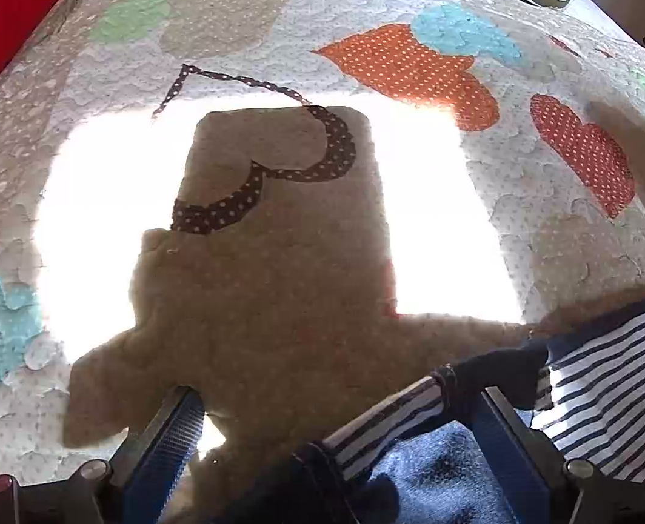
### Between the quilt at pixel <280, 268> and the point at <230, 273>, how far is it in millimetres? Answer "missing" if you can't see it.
~18 mm.

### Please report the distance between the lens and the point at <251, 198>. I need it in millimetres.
~149 mm.

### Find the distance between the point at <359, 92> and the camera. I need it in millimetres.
~186 mm.

